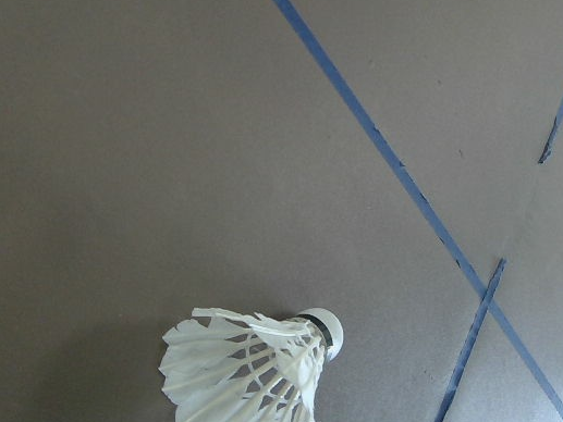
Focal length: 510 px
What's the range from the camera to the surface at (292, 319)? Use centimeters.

about 24.4 centimeters

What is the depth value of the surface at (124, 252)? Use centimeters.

about 21.3 centimeters

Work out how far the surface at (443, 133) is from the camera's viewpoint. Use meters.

about 0.367 meters

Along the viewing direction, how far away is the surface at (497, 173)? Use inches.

about 16.1 inches

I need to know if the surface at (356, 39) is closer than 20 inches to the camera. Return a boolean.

true

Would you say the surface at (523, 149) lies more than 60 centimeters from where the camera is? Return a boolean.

false

